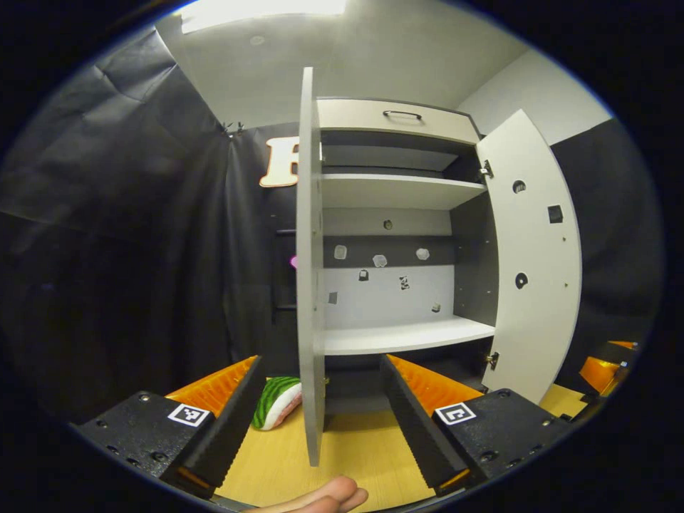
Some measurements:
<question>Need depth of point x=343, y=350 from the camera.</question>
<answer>around 19.5 cm</answer>
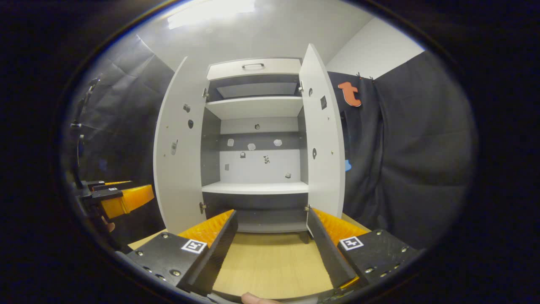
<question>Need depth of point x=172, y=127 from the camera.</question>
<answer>around 33.0 cm</answer>
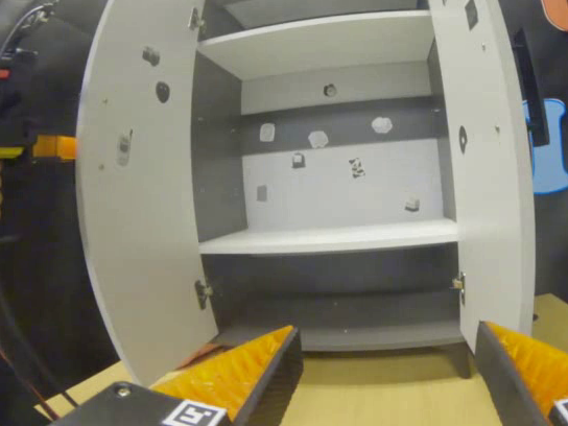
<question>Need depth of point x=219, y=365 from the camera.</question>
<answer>around 12.2 cm</answer>
